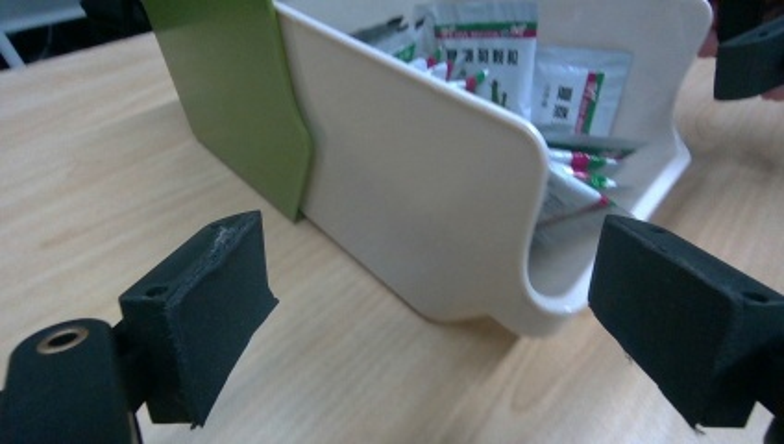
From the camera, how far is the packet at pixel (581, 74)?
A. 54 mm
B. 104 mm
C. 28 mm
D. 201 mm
D. 201 mm
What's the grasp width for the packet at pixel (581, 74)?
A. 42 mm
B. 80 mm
A. 42 mm
